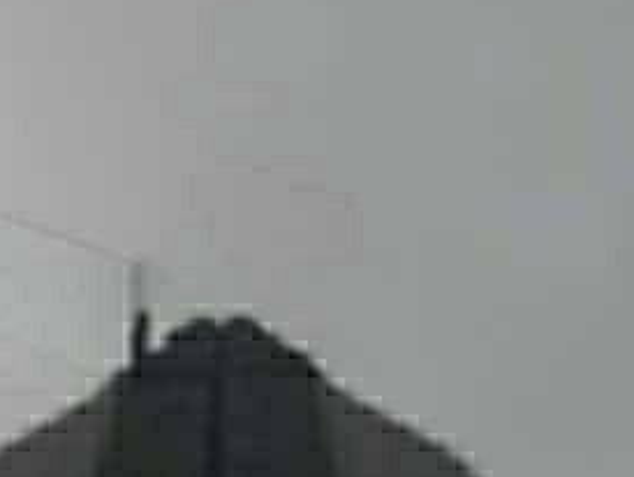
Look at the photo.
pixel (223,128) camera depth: 91.0 cm.
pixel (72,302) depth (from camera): 103.4 cm.
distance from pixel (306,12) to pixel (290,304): 18.8 cm.
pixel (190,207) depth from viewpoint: 94.6 cm.
